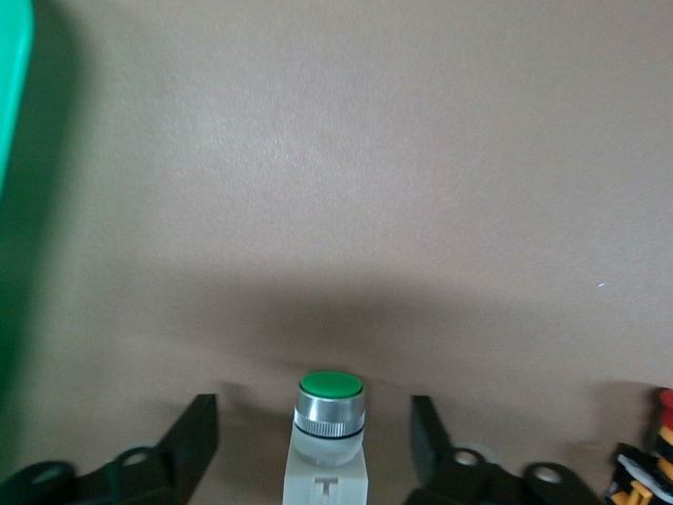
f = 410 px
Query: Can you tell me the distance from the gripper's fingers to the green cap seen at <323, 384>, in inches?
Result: about 0.6 inches
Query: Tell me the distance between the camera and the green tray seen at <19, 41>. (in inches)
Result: about 5.1 inches
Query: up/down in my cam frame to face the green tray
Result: up
